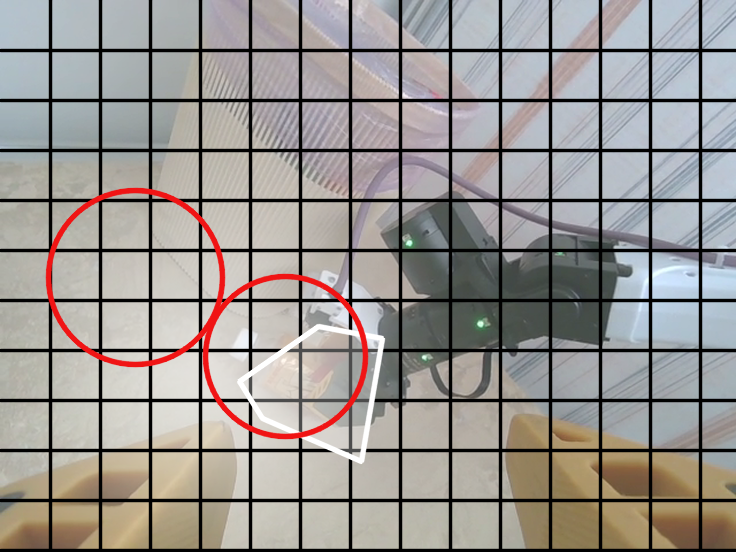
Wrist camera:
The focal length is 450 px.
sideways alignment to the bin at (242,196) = left 11.6 cm
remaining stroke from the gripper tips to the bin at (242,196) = 33.5 cm
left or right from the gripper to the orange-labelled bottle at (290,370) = left
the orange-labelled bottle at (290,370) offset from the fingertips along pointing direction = 27.5 cm
